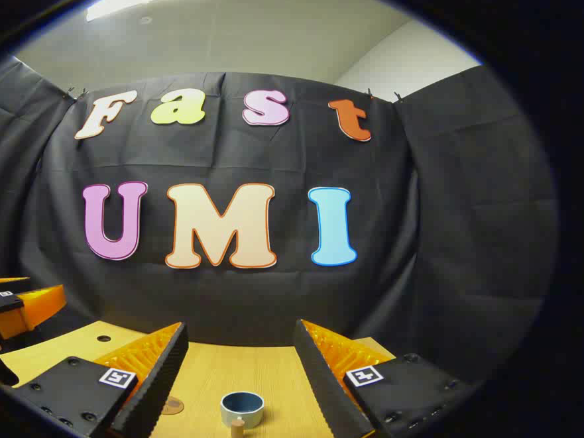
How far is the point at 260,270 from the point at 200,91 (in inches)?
35.05

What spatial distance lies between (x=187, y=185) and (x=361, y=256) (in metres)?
0.69

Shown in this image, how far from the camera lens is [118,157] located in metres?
0.60

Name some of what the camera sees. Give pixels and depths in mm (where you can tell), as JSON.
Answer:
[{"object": "cork", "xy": [236, 428]}, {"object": "wooden desktop", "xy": [269, 378], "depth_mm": 446}]

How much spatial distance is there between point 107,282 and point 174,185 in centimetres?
50.9

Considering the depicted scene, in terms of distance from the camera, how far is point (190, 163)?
2.205 feet

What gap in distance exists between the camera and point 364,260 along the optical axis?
755 millimetres

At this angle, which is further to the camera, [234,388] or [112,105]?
[112,105]

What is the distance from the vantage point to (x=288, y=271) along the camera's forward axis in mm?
698

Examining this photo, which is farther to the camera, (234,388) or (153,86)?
(153,86)

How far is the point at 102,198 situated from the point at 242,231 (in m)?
0.58

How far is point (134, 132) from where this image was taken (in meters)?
0.63

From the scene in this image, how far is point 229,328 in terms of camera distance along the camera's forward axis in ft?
2.08

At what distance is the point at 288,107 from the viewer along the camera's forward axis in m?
0.83

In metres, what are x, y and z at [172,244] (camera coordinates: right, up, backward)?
(-0.396, -0.094, -0.625)

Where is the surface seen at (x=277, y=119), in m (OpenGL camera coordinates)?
(-0.039, 0.482, -0.820)

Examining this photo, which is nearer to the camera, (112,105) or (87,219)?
(87,219)

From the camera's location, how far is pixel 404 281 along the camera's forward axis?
0.79 metres
